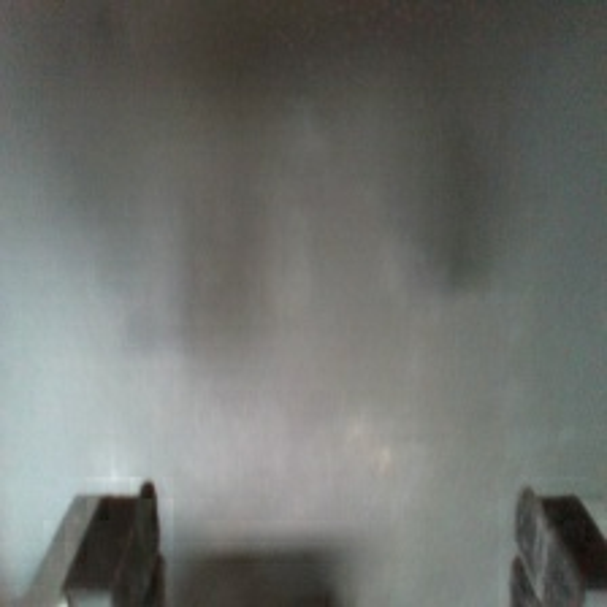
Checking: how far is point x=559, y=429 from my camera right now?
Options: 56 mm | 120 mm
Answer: 120 mm
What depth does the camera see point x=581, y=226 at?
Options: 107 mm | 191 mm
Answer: 107 mm
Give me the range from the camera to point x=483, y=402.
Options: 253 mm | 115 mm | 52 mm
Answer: 115 mm
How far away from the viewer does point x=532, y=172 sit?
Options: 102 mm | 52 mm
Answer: 102 mm
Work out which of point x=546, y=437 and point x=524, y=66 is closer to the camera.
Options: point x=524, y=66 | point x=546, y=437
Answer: point x=524, y=66
